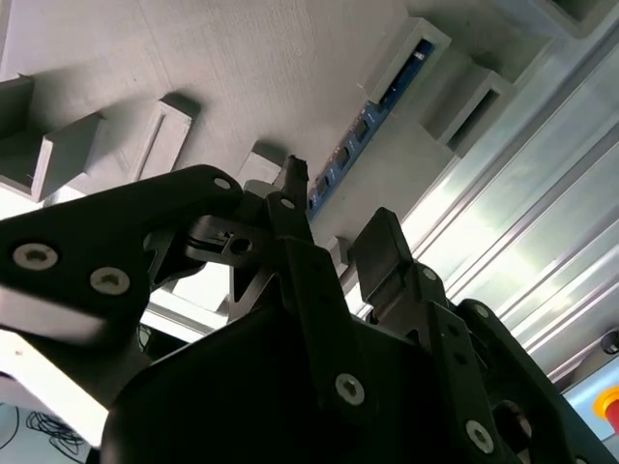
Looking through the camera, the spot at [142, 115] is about 0.185 metres away.
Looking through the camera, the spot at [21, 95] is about 0.176 metres away.
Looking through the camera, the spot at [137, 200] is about 0.088 metres away.
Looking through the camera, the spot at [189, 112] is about 0.179 metres away.
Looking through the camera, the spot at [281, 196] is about 0.123 metres away.
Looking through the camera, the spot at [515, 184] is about 0.207 metres away.
